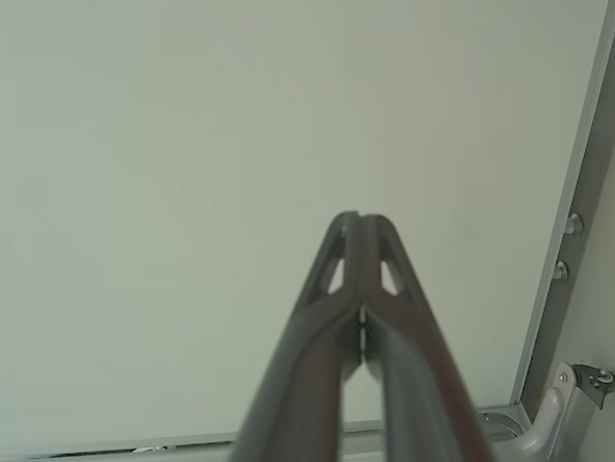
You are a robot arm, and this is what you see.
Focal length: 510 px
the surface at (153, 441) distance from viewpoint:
98.2 centimetres
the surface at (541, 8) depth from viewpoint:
59.6 centimetres
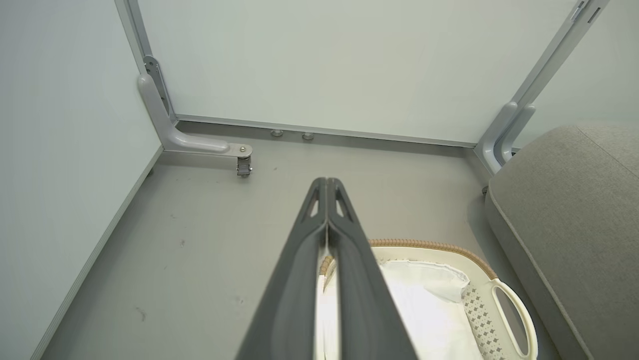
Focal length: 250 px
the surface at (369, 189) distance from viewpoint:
68.0 centimetres
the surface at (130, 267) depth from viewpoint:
45.8 centimetres
